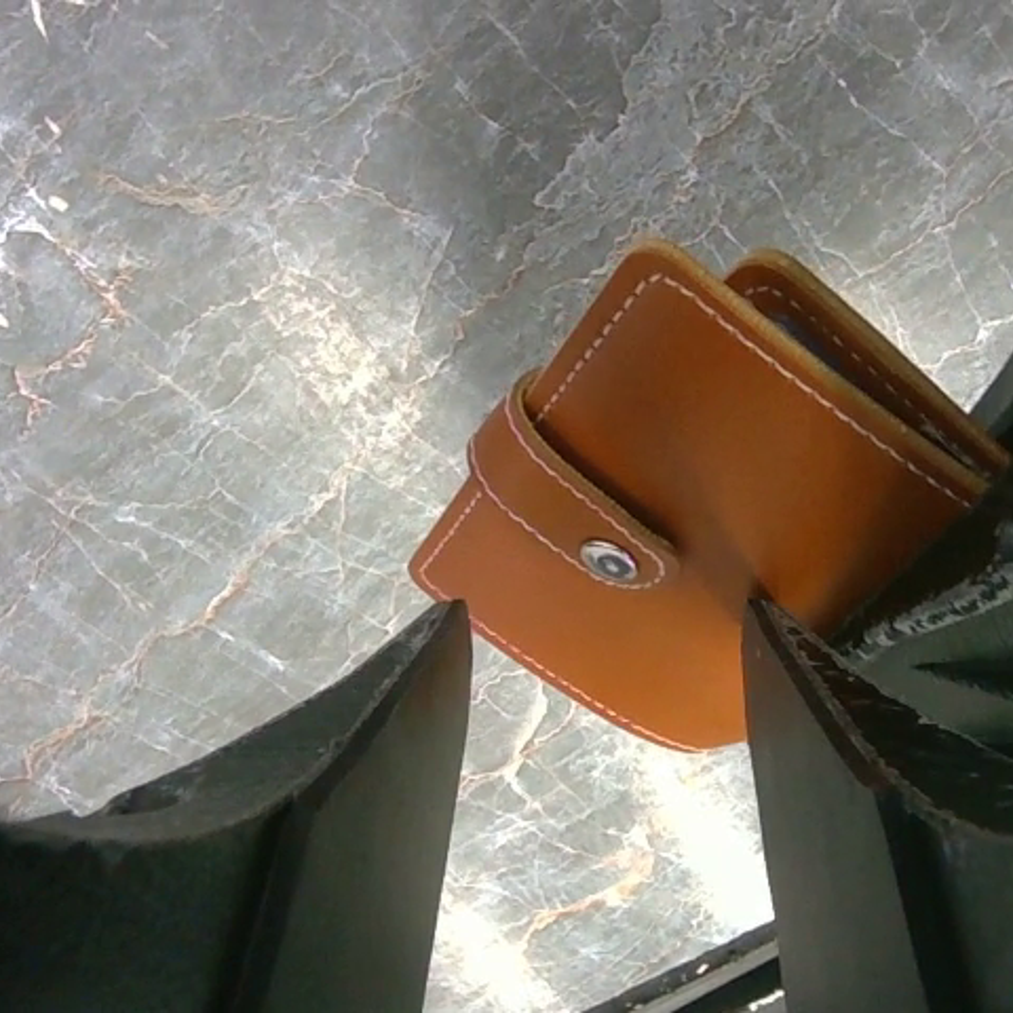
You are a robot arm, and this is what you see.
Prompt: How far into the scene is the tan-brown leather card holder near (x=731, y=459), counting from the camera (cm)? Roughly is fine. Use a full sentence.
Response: Along the camera's viewing axis, the tan-brown leather card holder near (x=731, y=459) is 13 cm out.

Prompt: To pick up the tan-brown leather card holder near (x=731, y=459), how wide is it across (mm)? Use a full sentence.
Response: Side to side, the width of the tan-brown leather card holder near (x=731, y=459) is about 59 mm.

